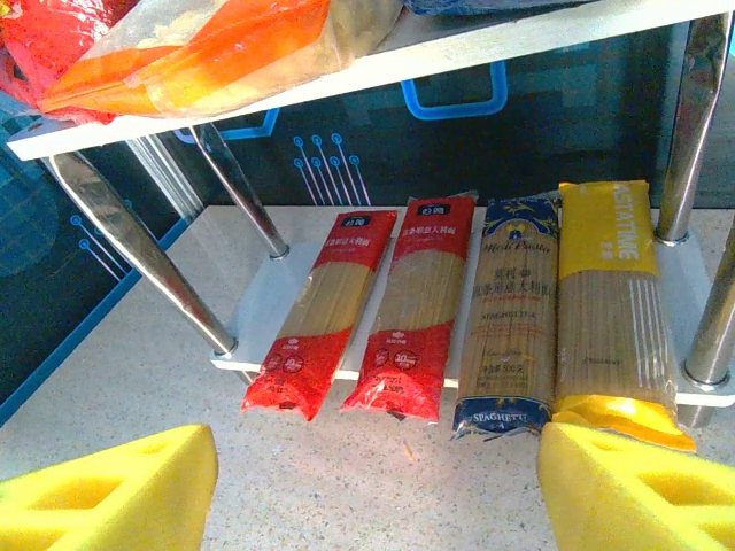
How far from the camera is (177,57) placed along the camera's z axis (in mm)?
192

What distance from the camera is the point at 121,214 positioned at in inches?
15.38

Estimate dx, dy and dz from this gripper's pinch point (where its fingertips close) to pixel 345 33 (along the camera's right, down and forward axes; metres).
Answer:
(-0.011, -0.135, 0.089)

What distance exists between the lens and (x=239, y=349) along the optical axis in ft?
1.685

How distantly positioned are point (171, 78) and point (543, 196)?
0.418 m

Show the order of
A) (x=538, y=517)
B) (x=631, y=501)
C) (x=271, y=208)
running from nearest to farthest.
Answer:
(x=631, y=501) < (x=538, y=517) < (x=271, y=208)

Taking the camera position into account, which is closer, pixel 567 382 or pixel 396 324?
pixel 567 382

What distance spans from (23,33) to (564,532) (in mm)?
362

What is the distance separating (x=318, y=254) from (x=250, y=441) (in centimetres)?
23.1

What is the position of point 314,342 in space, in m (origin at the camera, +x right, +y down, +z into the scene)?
(-0.054, 0.061, 0.443)

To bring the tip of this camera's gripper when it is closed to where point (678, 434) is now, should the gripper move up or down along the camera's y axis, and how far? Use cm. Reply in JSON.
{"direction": "down", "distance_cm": 6.9}

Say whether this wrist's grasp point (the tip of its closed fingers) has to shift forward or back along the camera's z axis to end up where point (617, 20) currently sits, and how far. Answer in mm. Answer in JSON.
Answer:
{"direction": "forward", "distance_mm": 81}

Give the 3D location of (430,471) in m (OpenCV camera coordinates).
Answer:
(0.057, 0.178, 0.416)

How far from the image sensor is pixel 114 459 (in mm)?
74

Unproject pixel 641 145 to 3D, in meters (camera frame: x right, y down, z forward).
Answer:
(0.313, -0.155, 0.512)

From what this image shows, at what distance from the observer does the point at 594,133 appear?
525mm

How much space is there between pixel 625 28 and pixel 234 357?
18.01 inches

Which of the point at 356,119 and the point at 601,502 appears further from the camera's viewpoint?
the point at 356,119

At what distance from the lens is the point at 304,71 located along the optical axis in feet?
0.627

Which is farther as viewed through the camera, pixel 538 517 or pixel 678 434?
pixel 538 517

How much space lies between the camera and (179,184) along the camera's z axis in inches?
35.86

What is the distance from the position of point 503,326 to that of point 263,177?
1.879 ft

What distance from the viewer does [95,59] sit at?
225 mm

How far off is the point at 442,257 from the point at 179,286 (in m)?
0.271

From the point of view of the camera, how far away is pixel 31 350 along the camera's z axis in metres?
0.726

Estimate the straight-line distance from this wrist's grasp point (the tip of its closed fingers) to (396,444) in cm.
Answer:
37.6

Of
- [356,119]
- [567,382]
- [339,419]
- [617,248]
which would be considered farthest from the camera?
[356,119]
